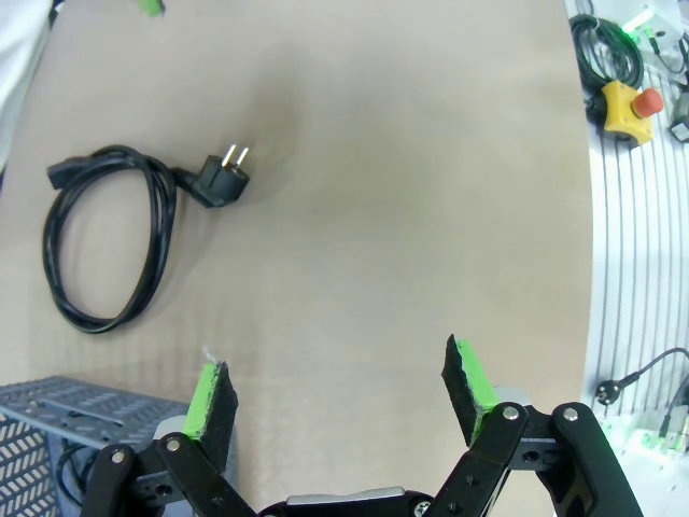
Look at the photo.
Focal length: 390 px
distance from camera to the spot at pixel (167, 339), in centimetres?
29.4
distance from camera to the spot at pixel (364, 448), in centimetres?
29.0
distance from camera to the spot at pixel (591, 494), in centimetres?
6.2
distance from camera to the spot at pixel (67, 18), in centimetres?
31.9
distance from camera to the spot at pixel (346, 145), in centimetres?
31.3
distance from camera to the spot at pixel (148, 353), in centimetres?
29.2
